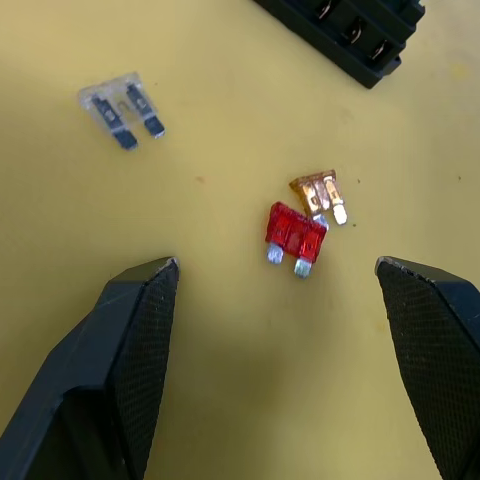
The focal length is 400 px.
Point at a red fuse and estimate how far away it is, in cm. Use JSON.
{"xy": [295, 234], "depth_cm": 11.5}
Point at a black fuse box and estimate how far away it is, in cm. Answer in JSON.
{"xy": [362, 35], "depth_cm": 16.6}
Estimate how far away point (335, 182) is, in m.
0.136
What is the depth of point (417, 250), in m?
0.148
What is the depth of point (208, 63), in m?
0.135
